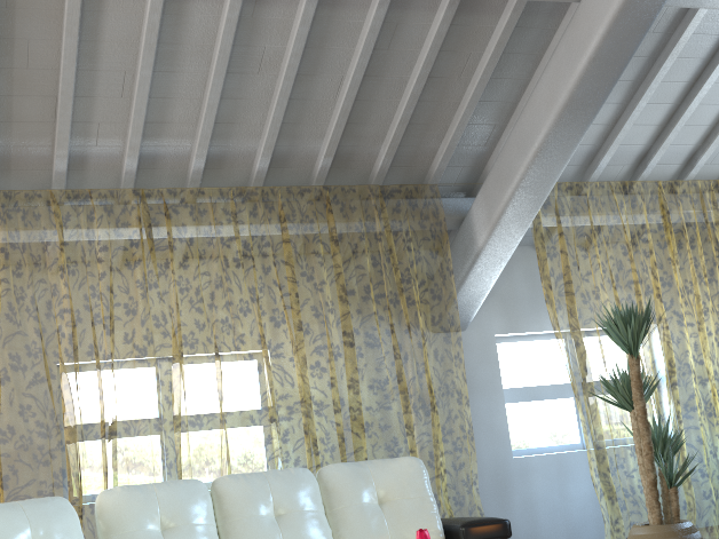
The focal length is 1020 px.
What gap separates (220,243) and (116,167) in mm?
4926

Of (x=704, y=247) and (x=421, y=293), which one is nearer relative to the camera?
(x=421, y=293)

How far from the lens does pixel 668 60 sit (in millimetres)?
6729

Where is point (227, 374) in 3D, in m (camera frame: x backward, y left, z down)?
(-11.80, 1.54, 1.23)

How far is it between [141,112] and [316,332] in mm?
6567

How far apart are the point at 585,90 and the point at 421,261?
6.90 m

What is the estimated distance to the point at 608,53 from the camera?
226 inches

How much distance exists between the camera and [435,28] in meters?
5.95

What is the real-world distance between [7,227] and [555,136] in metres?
6.96

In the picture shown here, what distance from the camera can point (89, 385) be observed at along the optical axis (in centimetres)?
1169

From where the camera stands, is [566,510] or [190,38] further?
[566,510]

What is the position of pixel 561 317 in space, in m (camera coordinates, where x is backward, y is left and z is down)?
(-13.25, -2.57, 0.61)

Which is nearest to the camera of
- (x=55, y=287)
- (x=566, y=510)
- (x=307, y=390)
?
(x=566, y=510)

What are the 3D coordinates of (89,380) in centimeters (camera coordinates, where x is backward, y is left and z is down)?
(-1171, 315, 130)

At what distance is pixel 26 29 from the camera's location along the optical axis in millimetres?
5222

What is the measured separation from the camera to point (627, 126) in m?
7.18

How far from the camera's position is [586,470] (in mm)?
7971

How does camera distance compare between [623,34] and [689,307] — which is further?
[689,307]

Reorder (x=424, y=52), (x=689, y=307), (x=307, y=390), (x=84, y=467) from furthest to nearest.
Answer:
(x=307, y=390) > (x=689, y=307) > (x=84, y=467) > (x=424, y=52)

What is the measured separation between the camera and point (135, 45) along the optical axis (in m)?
5.51

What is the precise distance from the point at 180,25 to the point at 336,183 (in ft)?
6.01

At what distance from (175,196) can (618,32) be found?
7.45m

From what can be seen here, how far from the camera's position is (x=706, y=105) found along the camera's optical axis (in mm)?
7344
